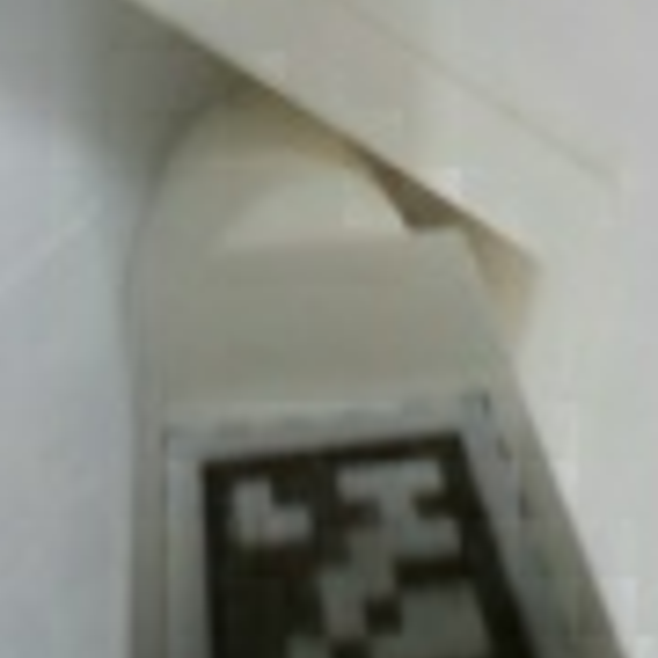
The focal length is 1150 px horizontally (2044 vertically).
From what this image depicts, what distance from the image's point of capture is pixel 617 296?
12.2 cm

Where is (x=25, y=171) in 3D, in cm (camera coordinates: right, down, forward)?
(-3.4, -1.0, 13.0)

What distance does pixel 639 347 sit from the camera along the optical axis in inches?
4.88

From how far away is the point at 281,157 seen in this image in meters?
0.121

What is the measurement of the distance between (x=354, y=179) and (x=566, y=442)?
0.091 feet

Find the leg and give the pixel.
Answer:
(361,508)

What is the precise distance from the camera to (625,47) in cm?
11.7

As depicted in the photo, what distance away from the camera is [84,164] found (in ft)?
0.430

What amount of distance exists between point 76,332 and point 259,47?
0.126 feet

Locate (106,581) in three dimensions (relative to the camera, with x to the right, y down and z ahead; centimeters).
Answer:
(-2.7, 1.7, 14.1)

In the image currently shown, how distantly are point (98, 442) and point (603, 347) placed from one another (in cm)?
5.9

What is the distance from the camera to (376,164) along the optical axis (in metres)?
0.122

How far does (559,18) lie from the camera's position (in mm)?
115

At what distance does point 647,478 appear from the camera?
0.417 ft
